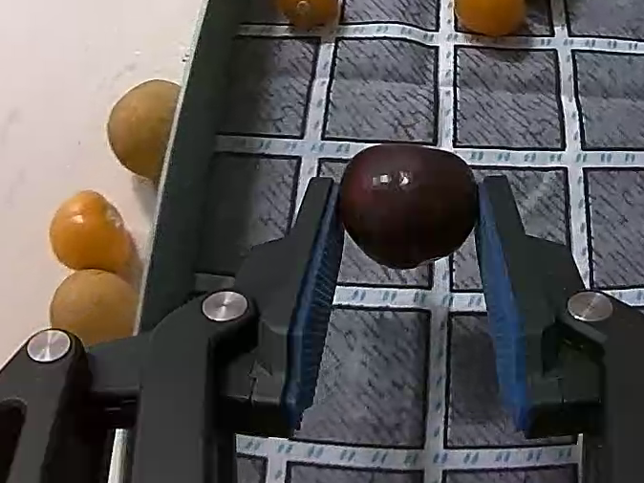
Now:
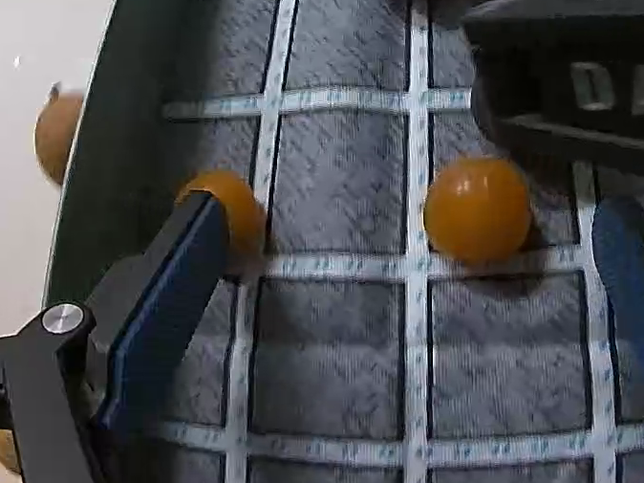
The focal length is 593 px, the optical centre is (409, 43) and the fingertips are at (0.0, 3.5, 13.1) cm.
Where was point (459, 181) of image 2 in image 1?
out of view
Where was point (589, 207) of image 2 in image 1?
[559, 17]
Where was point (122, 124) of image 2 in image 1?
out of view
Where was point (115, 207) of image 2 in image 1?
out of view
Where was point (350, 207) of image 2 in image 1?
out of view
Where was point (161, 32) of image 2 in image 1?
out of view
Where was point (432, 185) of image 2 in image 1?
out of view
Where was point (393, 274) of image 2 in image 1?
[430, 41]
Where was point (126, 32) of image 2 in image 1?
out of view
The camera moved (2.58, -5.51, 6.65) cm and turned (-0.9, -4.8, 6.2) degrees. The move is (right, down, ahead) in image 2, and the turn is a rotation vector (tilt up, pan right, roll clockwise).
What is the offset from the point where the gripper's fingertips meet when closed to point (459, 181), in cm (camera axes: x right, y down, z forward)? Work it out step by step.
Same point in image 1: out of view, so can't triangulate
Depth by eye ≈ 11.6 cm
Right of the camera = (x - centre x) * depth / focal length = (459 - 409) * 11.6 / 593 = 1.0 cm
Down from the camera = (y - centre y) * depth / focal length = (181 - 43) * 11.6 / 593 = 2.7 cm
From the fingertips = (right, down, depth) - fingertips = (1.0, 2.7, 11.6) - (0.0, 3.5, 13.1) = (1.0, -0.8, -1.5) cm
Is that point where the fingertips would close? maybe
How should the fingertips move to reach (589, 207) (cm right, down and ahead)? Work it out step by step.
Same point in image 1: (559, 17)
Lens distortion: significant, but it mostly cancels in the depth
Corrected for the turn = (559, 17) rotated by (0.9, 4.8, -6.2) degrees = (609, -12)
Disparity in y = -12 - 207 = -219 px
Pixels from centre = -12 - 43 = -55 px
Depth = (focal length * move down - pixels from centre * move ahead) / disparity = (593 * (-5.51) - (-55) * 6.65) / (-219) = (-3267.43 - (-365.75)) / (-219) = -2901.68 / (-219) = 13.2 cm
Right of the camera ≈ 4.3 cm
Down from the camera ≈ 3.9 cm
From the fingertips = (right, down, depth) - fingertips = (4.3, 3.9, 13.2) - (0.0, 3.5, 13.1) = (4.3, 0.4, 0.1) cm
Is that point where the fingertips would close? maybe
